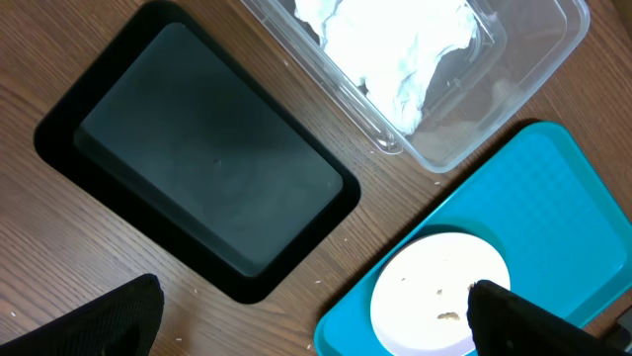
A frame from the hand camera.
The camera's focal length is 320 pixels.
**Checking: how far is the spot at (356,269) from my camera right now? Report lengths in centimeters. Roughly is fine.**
40

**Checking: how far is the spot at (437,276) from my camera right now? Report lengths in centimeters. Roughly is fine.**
41

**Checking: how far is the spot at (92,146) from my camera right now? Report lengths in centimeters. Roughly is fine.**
33

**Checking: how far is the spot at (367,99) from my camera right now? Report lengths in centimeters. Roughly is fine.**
35

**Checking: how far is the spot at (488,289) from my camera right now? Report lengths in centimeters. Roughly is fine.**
9

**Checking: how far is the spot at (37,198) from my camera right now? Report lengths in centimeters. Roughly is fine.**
33

